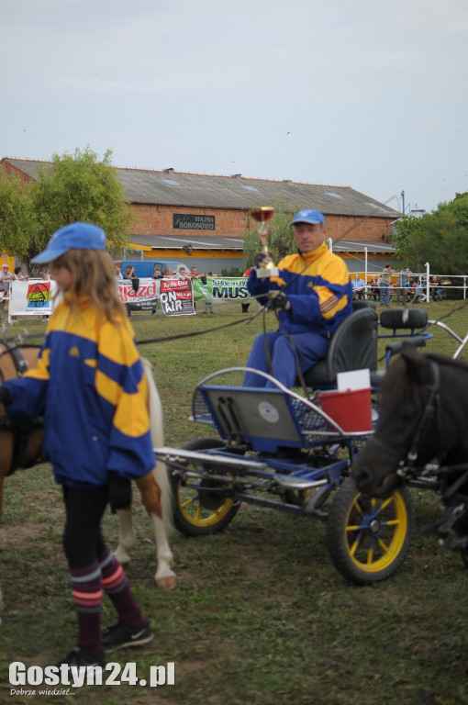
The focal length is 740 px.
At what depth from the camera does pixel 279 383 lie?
13.7 feet

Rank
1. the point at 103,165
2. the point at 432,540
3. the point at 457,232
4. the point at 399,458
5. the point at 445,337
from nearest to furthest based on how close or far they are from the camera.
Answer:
1. the point at 399,458
2. the point at 432,540
3. the point at 445,337
4. the point at 457,232
5. the point at 103,165

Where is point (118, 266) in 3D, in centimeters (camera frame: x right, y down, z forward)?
(-435, -324, 2798)

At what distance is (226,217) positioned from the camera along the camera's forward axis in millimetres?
51219

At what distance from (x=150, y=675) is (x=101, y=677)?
0.21 meters

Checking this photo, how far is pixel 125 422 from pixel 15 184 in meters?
36.8

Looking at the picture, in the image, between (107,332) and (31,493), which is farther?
(31,493)

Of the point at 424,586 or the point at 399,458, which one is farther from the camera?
the point at 424,586

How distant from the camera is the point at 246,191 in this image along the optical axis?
179 ft

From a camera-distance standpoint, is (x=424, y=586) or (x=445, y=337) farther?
(x=445, y=337)

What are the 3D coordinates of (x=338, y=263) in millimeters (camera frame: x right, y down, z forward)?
(668, -568, 4758)

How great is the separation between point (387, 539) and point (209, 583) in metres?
1.32

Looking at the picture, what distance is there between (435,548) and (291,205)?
4238 centimetres

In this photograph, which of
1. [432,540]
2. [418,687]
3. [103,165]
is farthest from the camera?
[103,165]

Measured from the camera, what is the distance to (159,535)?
13.4 ft

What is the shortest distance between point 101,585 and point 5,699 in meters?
0.57

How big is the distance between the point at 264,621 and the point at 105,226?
1431 inches

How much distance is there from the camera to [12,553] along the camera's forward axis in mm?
4520

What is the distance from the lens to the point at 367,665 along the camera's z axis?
328cm

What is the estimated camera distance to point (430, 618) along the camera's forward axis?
372 cm

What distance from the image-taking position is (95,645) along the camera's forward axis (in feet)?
10.4

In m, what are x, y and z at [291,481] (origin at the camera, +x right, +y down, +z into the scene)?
(0.32, 0.72, 4.14)

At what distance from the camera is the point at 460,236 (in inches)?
1314
